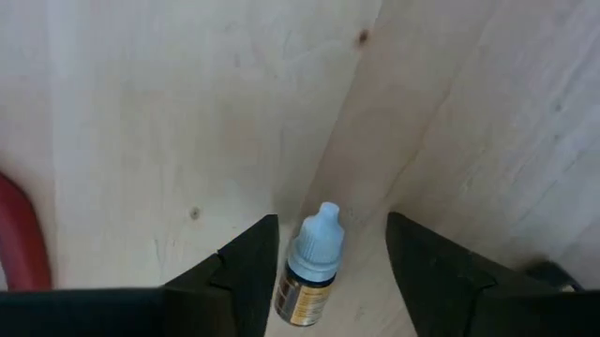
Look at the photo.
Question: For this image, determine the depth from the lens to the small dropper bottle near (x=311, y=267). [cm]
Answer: 9.2 centimetres.

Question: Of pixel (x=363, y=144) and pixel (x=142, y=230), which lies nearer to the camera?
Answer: Pixel (x=363, y=144).

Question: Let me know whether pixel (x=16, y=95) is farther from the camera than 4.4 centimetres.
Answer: Yes.

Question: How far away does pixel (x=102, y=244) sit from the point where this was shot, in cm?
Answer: 11.7 centimetres.

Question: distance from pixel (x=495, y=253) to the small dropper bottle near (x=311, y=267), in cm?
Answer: 6.1 centimetres.

